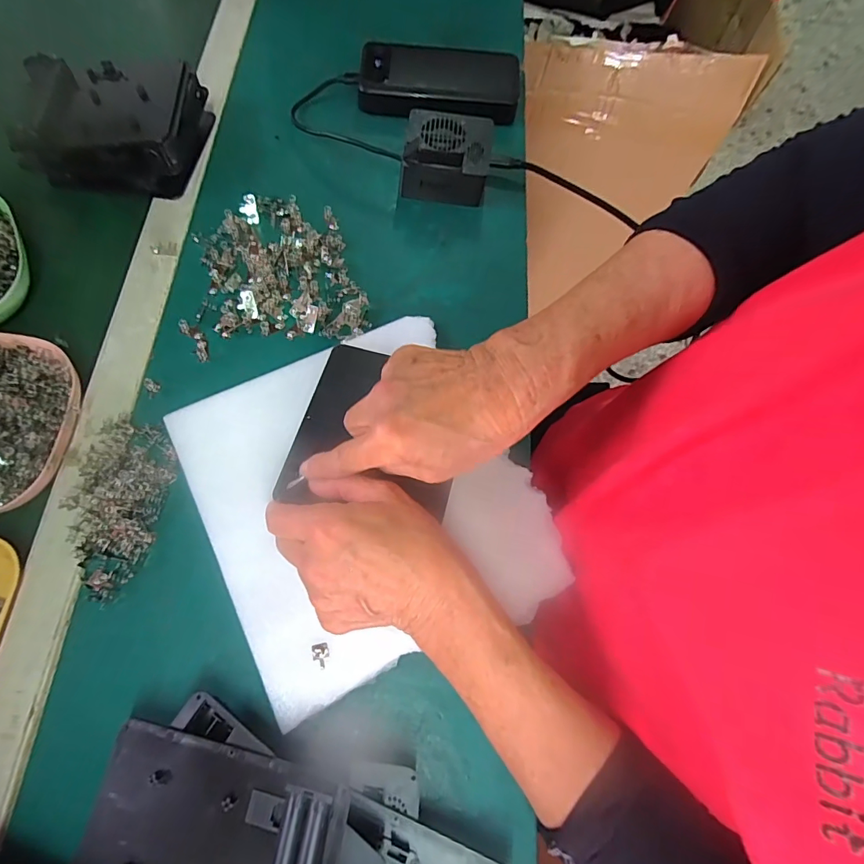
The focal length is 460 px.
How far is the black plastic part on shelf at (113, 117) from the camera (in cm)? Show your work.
Opposite edges: (10, 132), (211, 132)
Real size ~ 18.2 cm
Size in pixels = 211 - 10 = 201 px
Distance = focal length * real size / size in pixels = 460 * 18.2 / 201 = 41.7 cm
